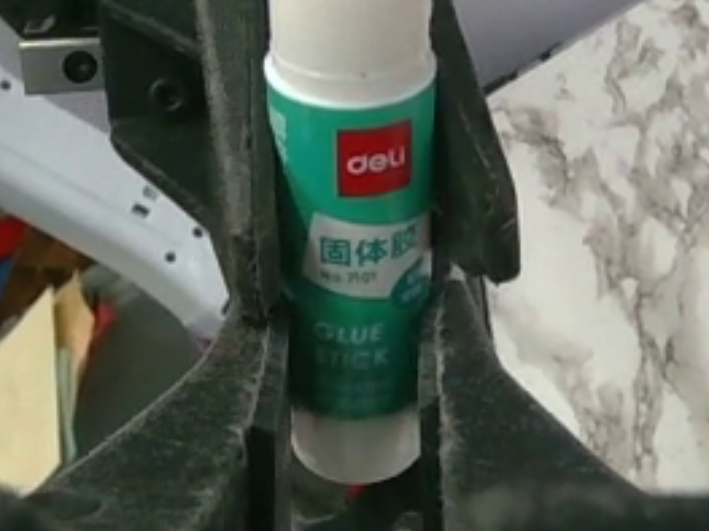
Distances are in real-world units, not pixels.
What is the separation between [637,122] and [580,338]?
152 mm

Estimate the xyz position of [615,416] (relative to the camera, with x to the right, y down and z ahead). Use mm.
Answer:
(23, 13, 93)

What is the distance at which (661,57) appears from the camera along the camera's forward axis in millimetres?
660

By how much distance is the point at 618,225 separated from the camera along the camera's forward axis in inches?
23.90

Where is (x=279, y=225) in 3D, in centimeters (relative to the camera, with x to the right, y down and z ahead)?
(-0.9, -0.5, 12.4)

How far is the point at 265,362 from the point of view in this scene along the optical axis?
11.9cm

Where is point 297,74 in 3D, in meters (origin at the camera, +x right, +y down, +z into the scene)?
(-0.006, -0.020, 0.110)

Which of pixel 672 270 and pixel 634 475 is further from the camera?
pixel 672 270

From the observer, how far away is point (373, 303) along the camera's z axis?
0.413ft

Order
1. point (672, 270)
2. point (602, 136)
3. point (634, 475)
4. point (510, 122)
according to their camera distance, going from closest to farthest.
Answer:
point (634, 475) → point (672, 270) → point (602, 136) → point (510, 122)

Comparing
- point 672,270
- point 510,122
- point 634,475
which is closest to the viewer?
point 634,475

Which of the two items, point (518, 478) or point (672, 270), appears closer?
point (518, 478)

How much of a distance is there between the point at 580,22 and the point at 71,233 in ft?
1.410

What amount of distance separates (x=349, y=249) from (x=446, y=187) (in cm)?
1.4

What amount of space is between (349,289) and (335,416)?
2.0cm

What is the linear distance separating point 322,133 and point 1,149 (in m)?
0.419

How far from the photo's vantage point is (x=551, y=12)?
0.767m

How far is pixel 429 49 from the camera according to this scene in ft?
0.368

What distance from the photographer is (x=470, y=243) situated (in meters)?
0.126

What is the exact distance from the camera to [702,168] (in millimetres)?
586

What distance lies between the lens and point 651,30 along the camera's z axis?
684 mm

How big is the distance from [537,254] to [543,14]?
224mm
